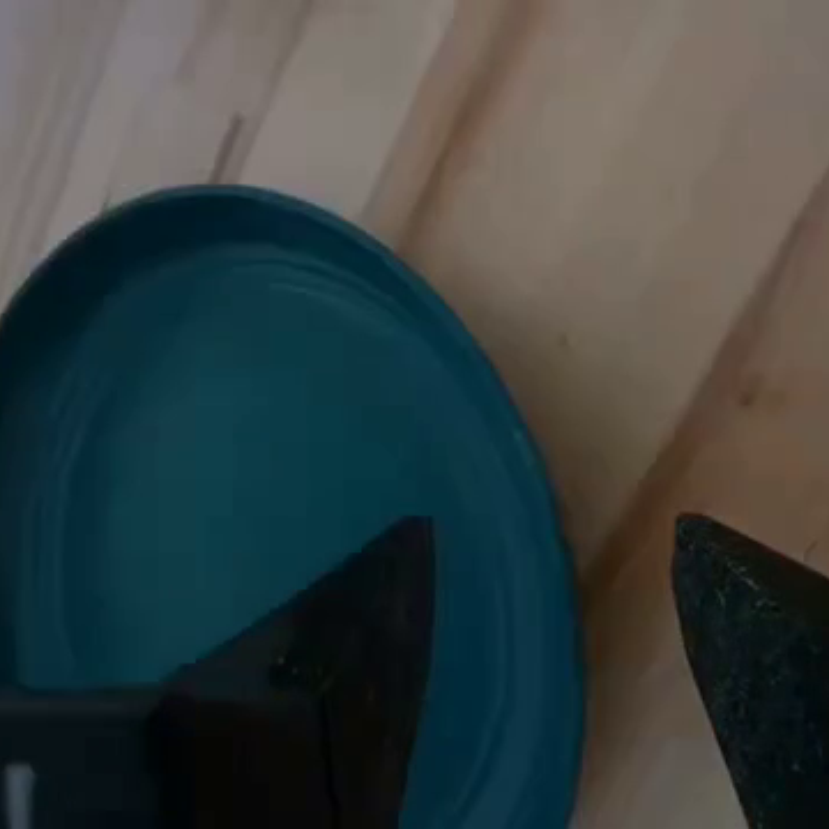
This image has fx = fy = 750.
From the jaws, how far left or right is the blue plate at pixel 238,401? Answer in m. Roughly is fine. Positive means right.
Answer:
-0.08
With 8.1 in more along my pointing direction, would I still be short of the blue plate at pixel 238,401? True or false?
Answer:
False.
